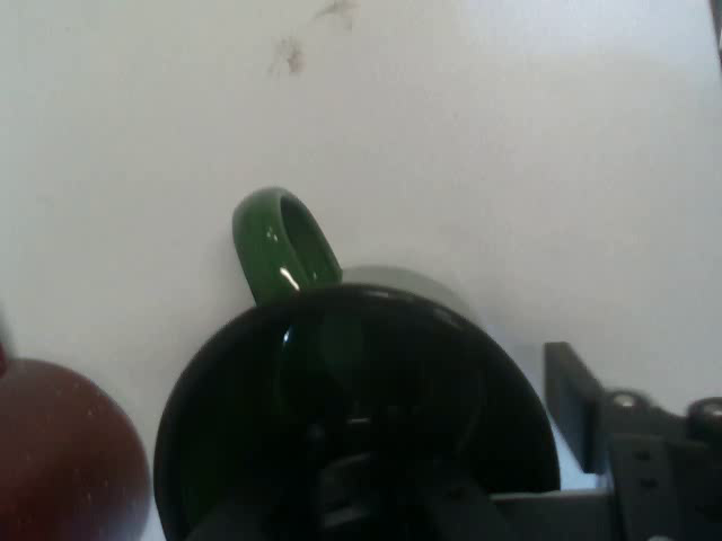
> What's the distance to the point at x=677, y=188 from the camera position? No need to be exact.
21 cm
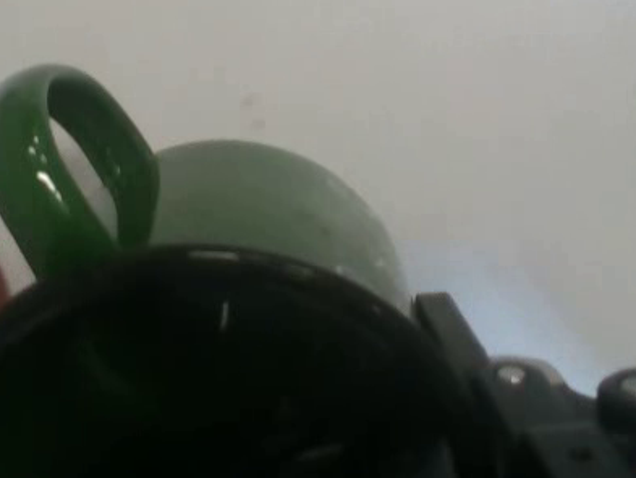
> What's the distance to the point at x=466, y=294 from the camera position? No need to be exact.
27 cm
